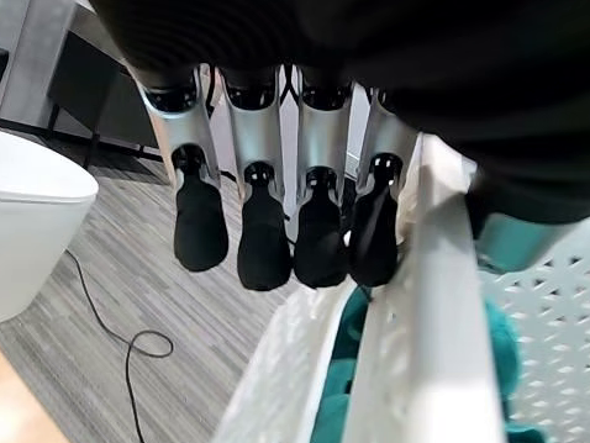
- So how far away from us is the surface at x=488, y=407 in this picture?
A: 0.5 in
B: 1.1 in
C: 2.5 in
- C
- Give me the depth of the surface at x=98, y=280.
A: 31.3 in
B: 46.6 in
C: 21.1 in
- B
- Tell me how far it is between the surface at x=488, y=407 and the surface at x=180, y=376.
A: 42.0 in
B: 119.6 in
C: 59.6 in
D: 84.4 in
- A
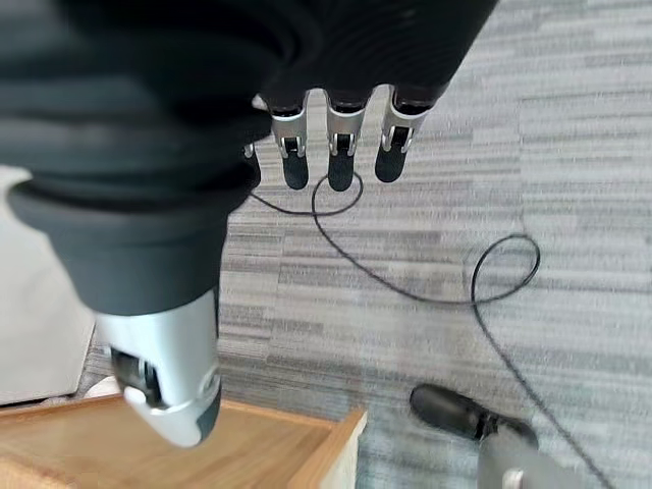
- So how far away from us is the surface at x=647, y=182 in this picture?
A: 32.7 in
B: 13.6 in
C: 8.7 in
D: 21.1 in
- D
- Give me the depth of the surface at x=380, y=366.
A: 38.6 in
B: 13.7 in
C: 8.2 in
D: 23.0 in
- D
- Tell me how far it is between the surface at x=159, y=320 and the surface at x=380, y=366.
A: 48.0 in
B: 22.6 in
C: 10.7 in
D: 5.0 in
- B
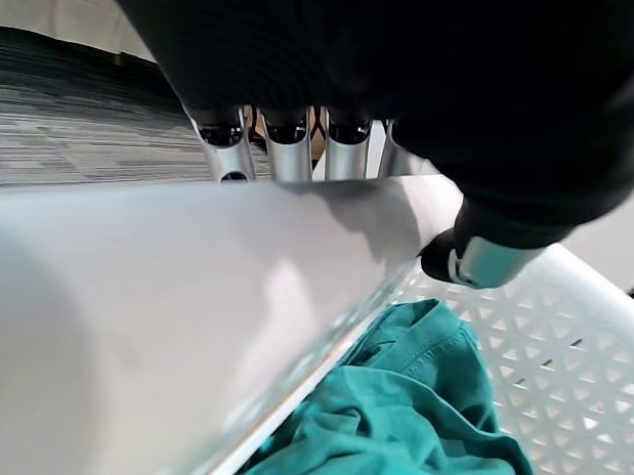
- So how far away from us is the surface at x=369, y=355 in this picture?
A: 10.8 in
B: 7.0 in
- B
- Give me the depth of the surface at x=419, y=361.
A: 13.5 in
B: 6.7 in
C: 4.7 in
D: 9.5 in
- B
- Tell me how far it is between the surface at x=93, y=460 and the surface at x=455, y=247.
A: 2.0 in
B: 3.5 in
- B
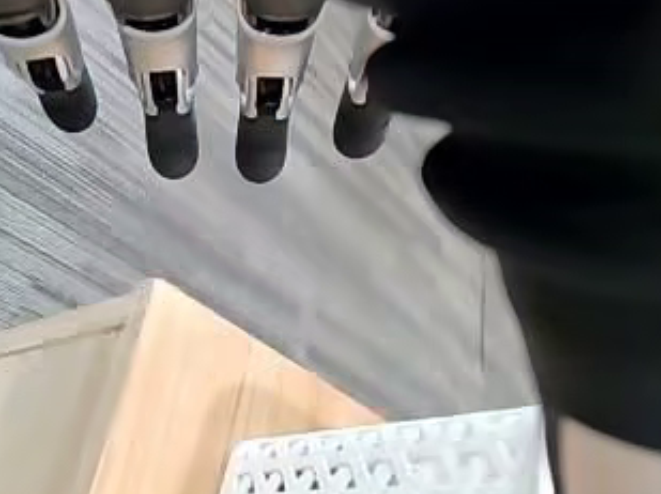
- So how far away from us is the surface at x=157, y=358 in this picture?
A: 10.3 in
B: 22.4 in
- A
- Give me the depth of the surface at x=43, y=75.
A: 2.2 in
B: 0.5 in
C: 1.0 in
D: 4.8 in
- D
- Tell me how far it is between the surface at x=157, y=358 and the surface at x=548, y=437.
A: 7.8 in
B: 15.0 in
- A
